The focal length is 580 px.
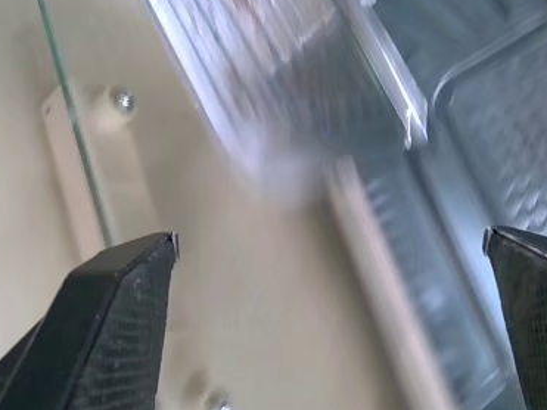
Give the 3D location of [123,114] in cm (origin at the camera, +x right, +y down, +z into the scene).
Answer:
(-6.8, -4.2, 27.1)

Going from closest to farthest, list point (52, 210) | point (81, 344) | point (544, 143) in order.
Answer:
point (81, 344), point (52, 210), point (544, 143)

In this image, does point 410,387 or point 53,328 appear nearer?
point 53,328

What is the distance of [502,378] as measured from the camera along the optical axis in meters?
0.287

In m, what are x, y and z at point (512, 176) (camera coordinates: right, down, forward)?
(0.151, -0.018, 0.359)

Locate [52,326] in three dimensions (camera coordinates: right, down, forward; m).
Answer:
(-0.026, 0.014, 0.070)

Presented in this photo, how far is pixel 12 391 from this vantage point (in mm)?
63

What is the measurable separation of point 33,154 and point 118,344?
0.573 ft

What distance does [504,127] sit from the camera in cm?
36.1

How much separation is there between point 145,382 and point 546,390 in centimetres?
5.7

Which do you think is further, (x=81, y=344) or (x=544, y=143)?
(x=544, y=143)

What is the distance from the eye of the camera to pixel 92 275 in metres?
0.079

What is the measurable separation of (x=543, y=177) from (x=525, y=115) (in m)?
0.040

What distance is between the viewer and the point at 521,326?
0.289 feet

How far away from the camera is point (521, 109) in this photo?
0.355 m

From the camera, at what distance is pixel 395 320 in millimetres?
311

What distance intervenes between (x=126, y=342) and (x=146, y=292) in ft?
0.037

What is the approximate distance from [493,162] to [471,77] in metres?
0.056

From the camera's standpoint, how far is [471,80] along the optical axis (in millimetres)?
362

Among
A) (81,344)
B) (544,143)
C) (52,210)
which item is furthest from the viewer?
(544,143)

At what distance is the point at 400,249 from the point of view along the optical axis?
1.067ft

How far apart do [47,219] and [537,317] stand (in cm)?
18.1
